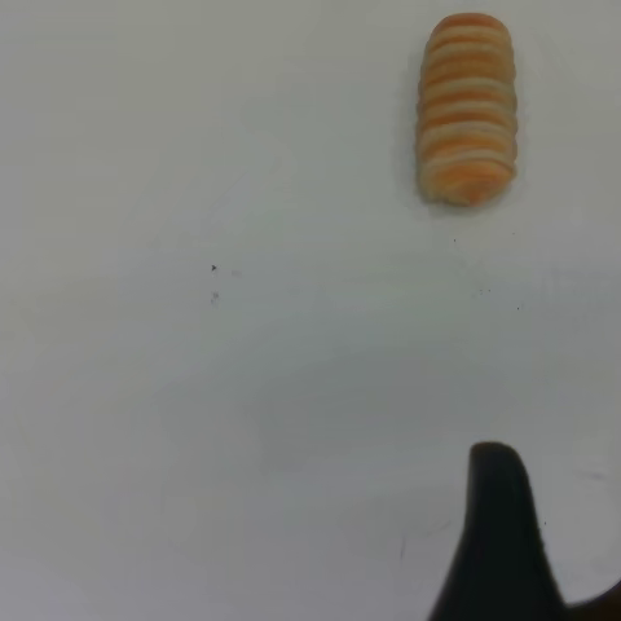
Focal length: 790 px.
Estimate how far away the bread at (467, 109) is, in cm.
51.6
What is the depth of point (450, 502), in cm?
10.7
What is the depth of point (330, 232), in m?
0.51
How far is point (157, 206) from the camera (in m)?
0.53
